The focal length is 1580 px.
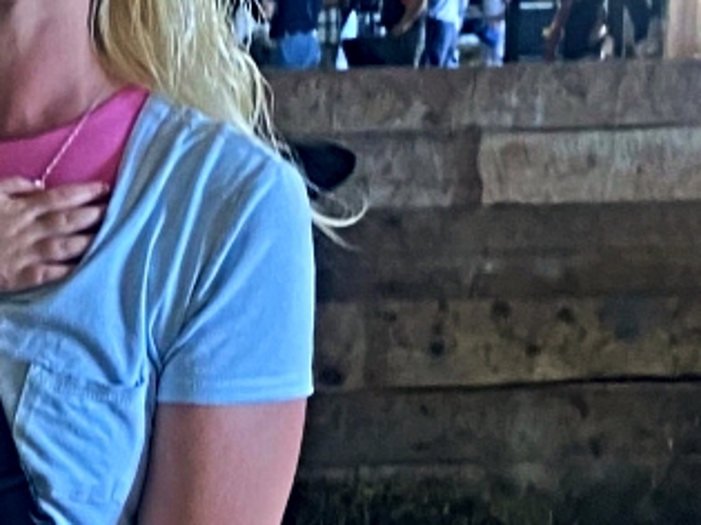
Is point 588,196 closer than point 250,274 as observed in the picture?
No

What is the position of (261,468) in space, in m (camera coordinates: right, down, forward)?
(-0.07, 0.16, 1.26)

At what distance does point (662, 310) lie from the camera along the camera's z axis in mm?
3893

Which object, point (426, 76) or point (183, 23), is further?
point (426, 76)

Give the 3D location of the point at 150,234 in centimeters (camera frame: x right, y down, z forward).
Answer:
(-16, -2, 125)

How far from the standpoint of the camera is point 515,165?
3741 millimetres

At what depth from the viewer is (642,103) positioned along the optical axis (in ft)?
12.3

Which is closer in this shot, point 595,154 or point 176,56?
point 176,56

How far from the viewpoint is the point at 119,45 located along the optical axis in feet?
4.48

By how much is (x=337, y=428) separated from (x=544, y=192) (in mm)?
736

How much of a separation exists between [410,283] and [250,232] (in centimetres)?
254

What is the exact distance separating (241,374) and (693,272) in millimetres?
2795

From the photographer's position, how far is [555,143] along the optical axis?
3.75 metres

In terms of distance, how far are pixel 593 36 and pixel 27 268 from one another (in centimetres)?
792

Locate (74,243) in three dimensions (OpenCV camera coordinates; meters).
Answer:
(-0.22, -0.01, 1.23)

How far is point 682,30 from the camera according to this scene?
497cm

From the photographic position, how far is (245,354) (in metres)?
1.23

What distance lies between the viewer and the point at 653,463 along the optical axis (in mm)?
3955

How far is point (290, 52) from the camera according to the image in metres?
6.79

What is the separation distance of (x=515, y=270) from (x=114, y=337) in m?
2.65

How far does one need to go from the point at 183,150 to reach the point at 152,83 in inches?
4.3
